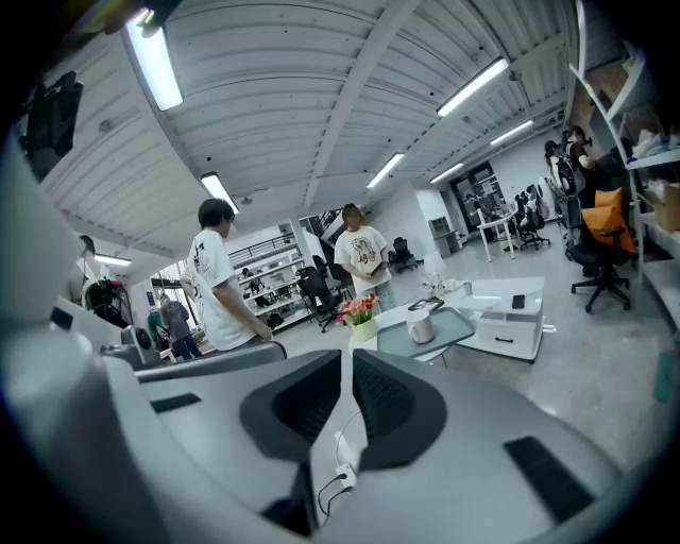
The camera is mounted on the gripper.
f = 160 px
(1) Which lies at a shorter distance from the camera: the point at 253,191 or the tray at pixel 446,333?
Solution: tray at pixel 446,333
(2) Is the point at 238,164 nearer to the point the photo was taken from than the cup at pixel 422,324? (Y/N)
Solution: N
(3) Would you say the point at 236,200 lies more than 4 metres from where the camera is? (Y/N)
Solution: N
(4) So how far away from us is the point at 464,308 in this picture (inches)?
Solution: 37.1
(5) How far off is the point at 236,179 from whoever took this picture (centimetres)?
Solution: 214.5
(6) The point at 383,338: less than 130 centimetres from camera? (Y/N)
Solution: Y
